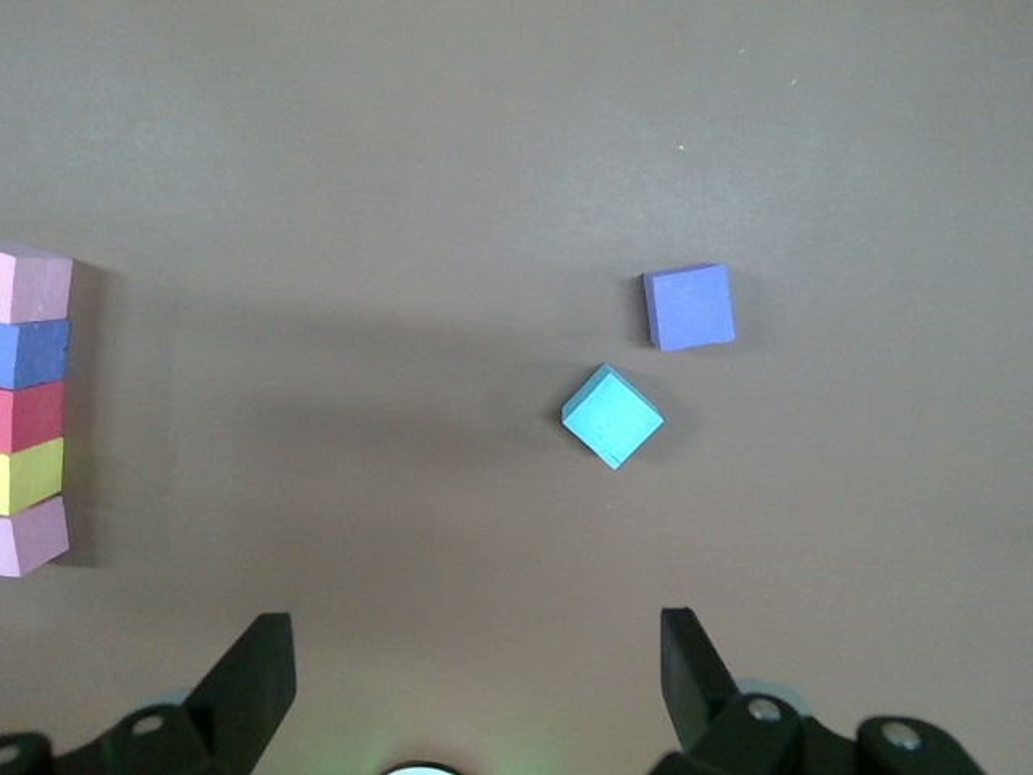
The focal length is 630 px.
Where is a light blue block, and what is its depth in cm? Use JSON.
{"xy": [607, 412], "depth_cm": 51.9}
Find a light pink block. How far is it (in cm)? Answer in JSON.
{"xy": [34, 533], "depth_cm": 59.7}
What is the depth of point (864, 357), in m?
0.550
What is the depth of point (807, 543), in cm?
58.6
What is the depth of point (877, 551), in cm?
58.3
